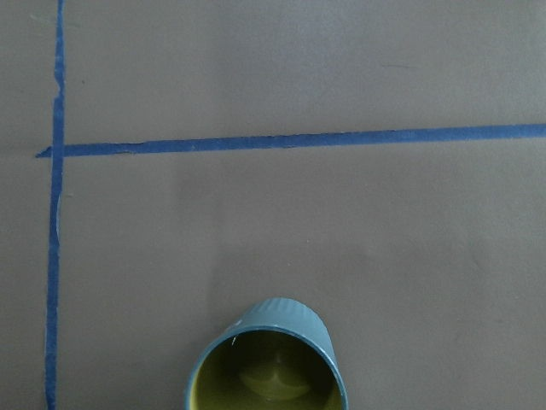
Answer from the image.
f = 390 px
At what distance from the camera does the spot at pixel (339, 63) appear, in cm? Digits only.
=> 31.1
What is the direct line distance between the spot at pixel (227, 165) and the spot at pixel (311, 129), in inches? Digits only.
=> 2.8
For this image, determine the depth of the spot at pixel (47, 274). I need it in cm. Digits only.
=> 31.9
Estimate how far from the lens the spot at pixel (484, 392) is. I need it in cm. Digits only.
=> 28.5
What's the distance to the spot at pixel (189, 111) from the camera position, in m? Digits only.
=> 0.319
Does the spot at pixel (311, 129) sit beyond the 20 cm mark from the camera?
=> yes
